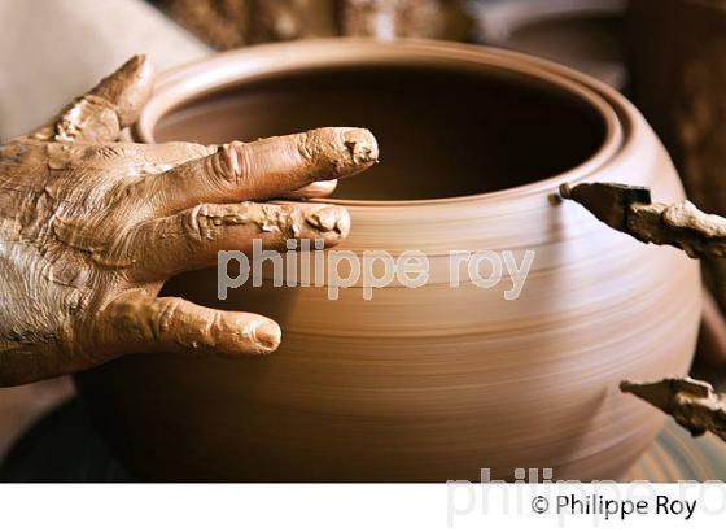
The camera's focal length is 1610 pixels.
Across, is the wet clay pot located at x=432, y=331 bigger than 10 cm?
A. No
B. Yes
B.
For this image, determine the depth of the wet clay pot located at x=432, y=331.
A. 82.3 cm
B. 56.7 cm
B.
